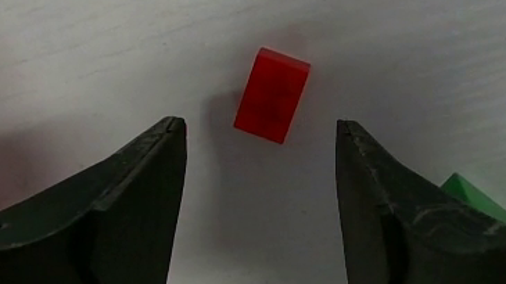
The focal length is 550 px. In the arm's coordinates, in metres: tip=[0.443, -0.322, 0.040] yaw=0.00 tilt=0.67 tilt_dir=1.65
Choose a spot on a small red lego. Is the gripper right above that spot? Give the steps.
Small red lego: pixel (273, 94)
Where the gripper would land: (263, 117)
Gap right in the picture ~ 0.003 m
Gap up in the picture ~ 0.008 m
Picture right, in the arm's axes = (cos(yaw), sin(yaw)) = (cos(0.00), sin(0.00)) = (1.000, 0.000)
Picture up, in the arm's axes = (-sin(yaw), cos(yaw)) = (0.000, 1.000)
Move = gap right * picture right + gap up * picture up = 0.003 * (1.000, 0.000) + 0.008 * (0.000, 1.000) = (0.003, 0.008) m
Goal = tip + move = (0.443, -0.322) + (0.003, 0.008) = (0.446, -0.314) m
Distance to move = sqrt(0.003**2 + 0.008**2) = 0.009 m
Lined up (within 0.02 m)? 0.009 < 0.02, so yes
